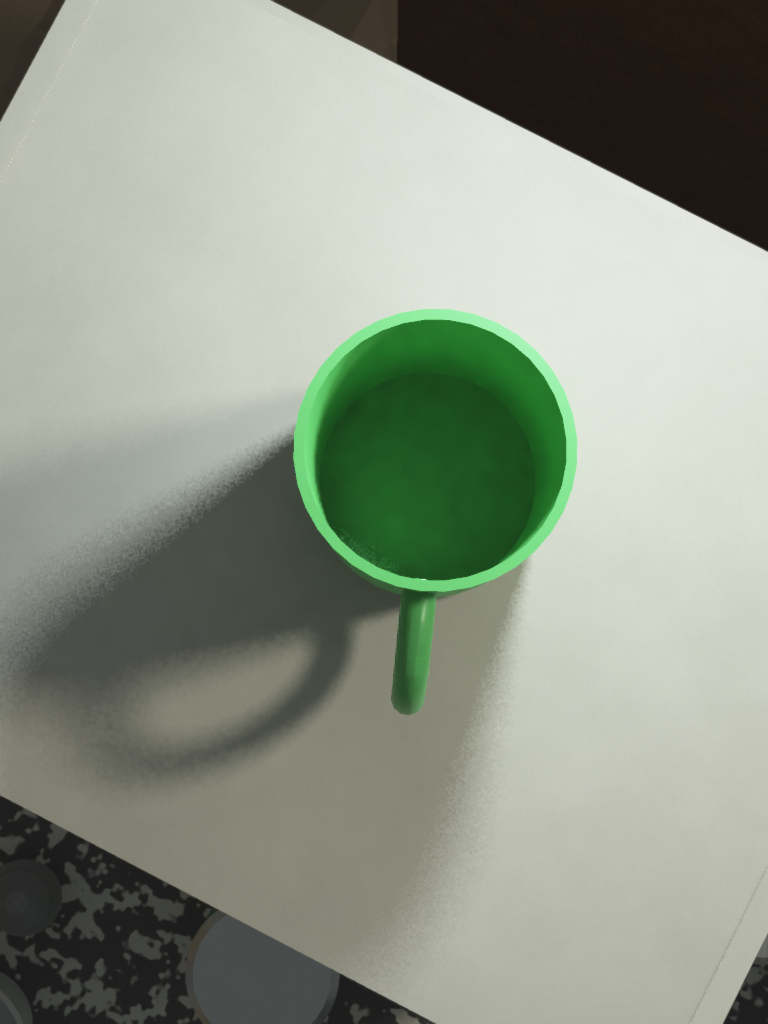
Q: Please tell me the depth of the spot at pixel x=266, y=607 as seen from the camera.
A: about 61.9 centimeters
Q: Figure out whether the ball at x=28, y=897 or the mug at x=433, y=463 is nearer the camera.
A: the mug
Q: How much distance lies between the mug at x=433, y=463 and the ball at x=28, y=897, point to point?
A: about 44.4 centimeters
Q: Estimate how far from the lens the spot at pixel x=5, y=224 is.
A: about 62.7 centimeters
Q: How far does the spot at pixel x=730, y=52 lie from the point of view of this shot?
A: about 116.5 centimeters
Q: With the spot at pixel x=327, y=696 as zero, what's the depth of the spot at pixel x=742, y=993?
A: about 36.7 centimeters
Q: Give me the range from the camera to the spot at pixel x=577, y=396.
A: about 62.3 centimeters
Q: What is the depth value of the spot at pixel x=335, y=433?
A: about 61.9 centimeters
